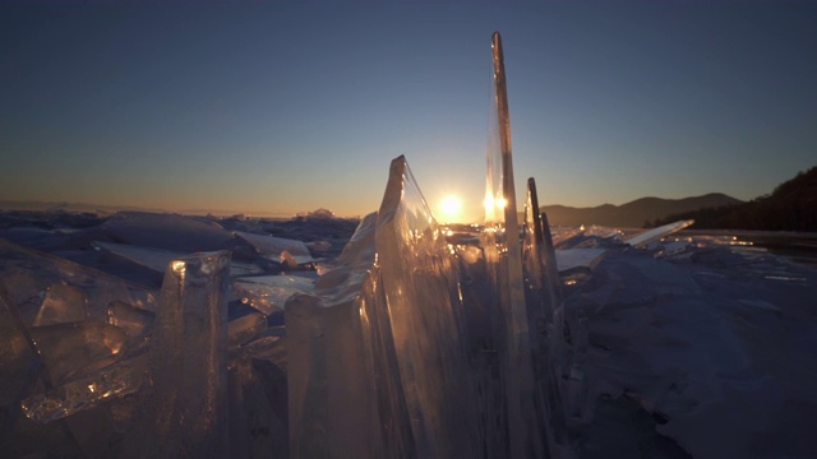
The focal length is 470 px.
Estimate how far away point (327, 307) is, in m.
0.731
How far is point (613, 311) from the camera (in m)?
1.843
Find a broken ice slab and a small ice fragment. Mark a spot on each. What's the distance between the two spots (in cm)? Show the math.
Broken ice slab: at (162, 258), depth ≈ 233.4 cm
Small ice fragment: at (87, 390), depth ≈ 86.2 cm
Difference in the image plane ≈ 64.6 cm
Depth difference = 233.4 − 86.2 = 147.2 cm
Total distance = √(difference in the image plane² + depth difference²) = √(64.6² + 147.2²) = 160.8 cm
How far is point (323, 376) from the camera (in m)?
0.753
